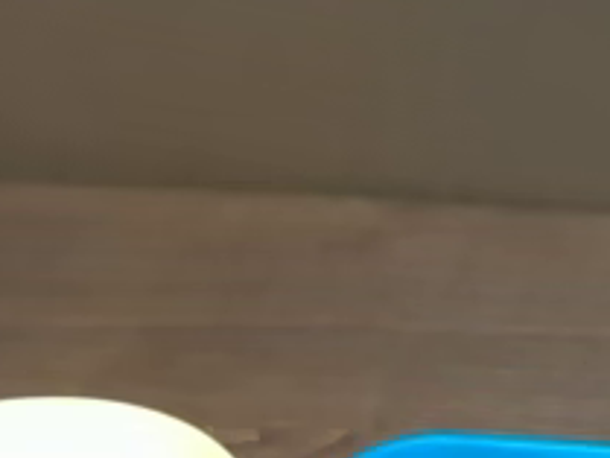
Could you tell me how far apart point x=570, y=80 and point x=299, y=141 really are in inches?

6.8

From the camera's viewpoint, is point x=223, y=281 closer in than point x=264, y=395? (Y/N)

N

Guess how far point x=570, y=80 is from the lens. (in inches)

22.4

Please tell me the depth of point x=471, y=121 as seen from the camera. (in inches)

23.3

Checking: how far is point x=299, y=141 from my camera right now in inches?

24.4

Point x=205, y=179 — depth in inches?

25.3

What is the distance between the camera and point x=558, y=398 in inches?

16.0

